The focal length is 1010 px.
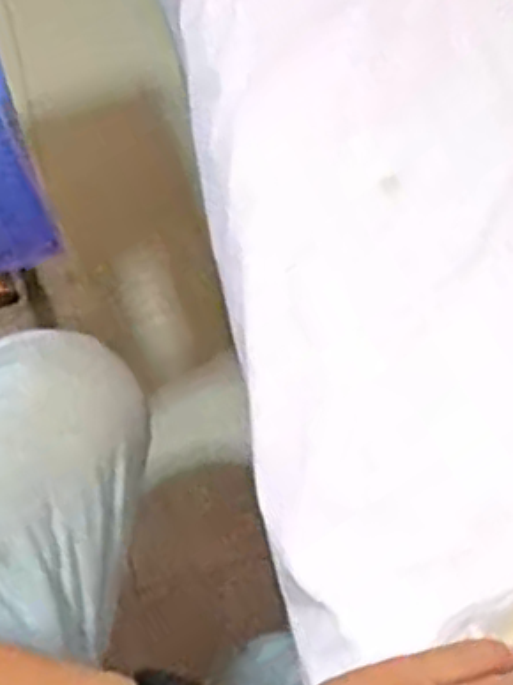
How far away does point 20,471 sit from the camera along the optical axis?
0.550 meters

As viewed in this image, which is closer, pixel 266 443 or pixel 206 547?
pixel 266 443

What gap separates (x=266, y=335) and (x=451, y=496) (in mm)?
144

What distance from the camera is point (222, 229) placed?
0.593m

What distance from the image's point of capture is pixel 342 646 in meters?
0.455

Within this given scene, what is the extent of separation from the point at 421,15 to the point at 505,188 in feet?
0.405

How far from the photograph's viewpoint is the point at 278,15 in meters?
0.603

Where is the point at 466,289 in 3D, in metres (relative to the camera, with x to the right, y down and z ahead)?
(0.108, -0.027, 0.511)

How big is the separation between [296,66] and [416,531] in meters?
0.279

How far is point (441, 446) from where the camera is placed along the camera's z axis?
492 millimetres

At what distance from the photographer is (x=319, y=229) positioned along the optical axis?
1.817 ft

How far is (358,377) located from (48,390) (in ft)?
0.586

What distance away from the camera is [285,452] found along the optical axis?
530 mm

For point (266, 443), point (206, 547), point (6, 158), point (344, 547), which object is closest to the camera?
point (344, 547)

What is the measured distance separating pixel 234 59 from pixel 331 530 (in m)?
0.287

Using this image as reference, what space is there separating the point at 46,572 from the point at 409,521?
0.189 meters

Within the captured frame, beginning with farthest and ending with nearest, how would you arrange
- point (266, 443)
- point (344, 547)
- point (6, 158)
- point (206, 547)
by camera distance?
point (206, 547), point (6, 158), point (266, 443), point (344, 547)

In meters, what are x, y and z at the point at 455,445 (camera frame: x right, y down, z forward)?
(0.098, 0.051, 0.489)

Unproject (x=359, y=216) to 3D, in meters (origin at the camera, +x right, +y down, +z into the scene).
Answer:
(0.056, -0.067, 0.541)

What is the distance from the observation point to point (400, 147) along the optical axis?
21.47 inches

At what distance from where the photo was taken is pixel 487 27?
0.565 metres

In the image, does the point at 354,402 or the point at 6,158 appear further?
the point at 6,158
